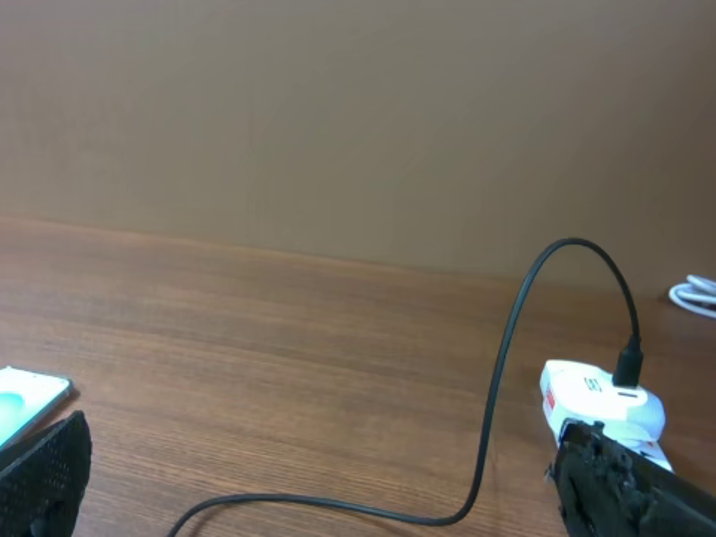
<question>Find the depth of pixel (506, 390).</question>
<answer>Looks like 0.418 m.</answer>
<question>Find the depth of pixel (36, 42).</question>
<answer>Looks like 0.572 m.</answer>
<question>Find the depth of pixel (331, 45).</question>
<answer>Looks like 0.538 m.</answer>
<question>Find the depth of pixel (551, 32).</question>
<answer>Looks like 0.511 m.</answer>
